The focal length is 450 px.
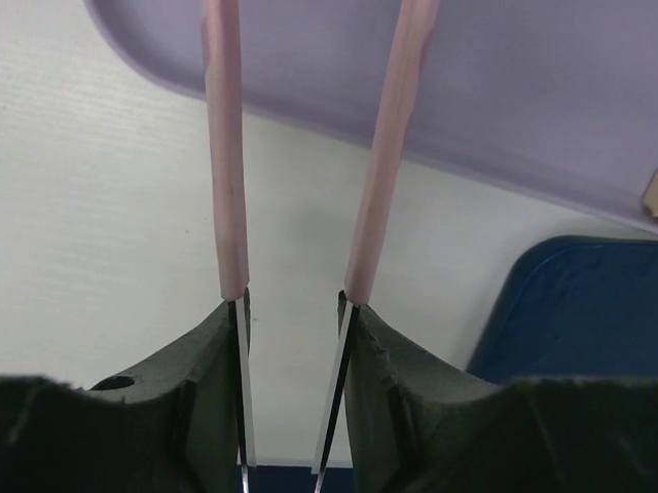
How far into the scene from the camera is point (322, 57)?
15.1cm

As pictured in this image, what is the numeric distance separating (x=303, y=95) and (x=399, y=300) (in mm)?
105

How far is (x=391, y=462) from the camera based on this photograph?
0.07m

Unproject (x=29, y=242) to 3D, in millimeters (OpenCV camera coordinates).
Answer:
(-121, -1, 170)

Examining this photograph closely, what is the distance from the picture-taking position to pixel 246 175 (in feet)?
0.56

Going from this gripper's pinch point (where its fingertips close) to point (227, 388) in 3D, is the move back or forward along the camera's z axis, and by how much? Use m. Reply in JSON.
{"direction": "back", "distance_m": 0.052}

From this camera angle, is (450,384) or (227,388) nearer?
(450,384)

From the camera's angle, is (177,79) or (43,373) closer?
(177,79)

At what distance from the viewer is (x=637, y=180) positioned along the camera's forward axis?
0.19m

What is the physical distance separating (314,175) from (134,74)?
0.240 ft

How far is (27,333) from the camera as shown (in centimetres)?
19.1

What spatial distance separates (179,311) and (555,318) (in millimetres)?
182

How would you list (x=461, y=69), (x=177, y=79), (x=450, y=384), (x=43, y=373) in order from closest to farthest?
(x=450, y=384)
(x=177, y=79)
(x=461, y=69)
(x=43, y=373)

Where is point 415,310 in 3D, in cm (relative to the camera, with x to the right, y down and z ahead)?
(4.1, 3.1, 21.6)

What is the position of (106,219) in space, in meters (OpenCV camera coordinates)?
(-0.088, -0.011, 0.170)

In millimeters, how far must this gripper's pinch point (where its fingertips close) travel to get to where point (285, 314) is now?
60

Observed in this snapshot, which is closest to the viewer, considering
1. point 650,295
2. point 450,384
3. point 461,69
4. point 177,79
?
point 450,384

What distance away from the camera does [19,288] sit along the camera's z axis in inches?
7.06

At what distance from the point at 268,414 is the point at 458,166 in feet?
0.53

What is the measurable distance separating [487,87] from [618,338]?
0.16 m

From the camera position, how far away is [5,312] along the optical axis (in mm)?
184

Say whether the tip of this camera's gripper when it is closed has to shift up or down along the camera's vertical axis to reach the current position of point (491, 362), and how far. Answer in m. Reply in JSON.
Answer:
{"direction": "down", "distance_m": 0.043}

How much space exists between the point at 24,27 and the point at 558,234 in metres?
0.22

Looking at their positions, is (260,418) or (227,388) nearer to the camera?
(227,388)

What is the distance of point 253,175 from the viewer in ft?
0.56

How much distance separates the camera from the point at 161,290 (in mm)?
190

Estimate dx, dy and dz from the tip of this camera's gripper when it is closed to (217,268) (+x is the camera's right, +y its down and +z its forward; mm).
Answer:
(-36, -8, 40)
